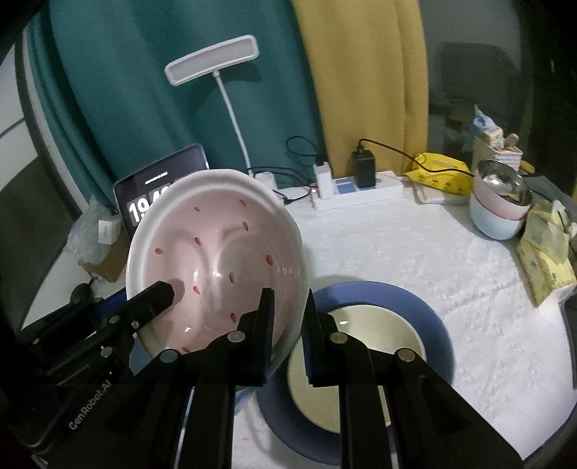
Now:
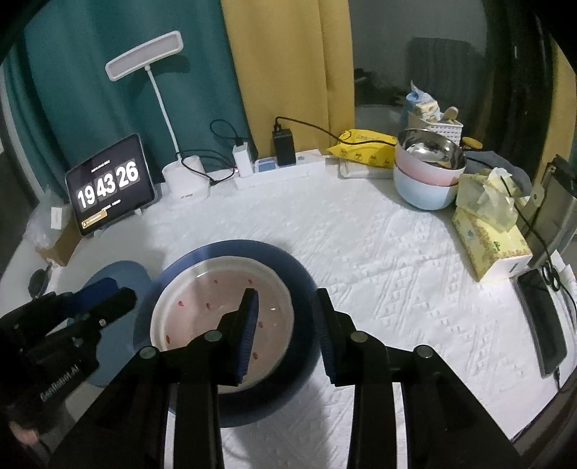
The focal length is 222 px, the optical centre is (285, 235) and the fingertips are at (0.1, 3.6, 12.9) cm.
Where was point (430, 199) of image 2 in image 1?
[501, 230]
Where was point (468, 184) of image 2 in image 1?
[535, 220]
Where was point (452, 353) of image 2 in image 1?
[517, 371]
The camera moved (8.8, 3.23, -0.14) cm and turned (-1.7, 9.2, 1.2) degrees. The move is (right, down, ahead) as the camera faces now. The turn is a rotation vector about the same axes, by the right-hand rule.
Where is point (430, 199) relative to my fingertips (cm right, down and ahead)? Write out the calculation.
Same point in image 1: (501, 230)
Lens distortion: too large to triangulate
Depth by eye ≈ 26.9 cm
Right of the camera ≈ 21.0 cm
Down from the camera ≈ -5.2 cm
From the fingertips = (right, down, depth) − fingertips = (21.0, -5.2, 26.9) − (0.1, 3.6, 12.9) = (20.9, -8.8, 14.0) cm
Between the fingers? no
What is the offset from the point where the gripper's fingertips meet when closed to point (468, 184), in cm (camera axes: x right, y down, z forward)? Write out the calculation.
Same point in image 1: (535, 220)
Lens distortion: too large to triangulate
Depth by eye ≈ 20.7 cm
Right of the camera ≈ 23.6 cm
Down from the camera ≈ -6.6 cm
From the fingertips = (right, down, depth) − fingertips = (23.6, -6.6, 20.7) − (0.1, 3.6, 12.9) = (23.5, -10.2, 7.8) cm
Between the fingers? no
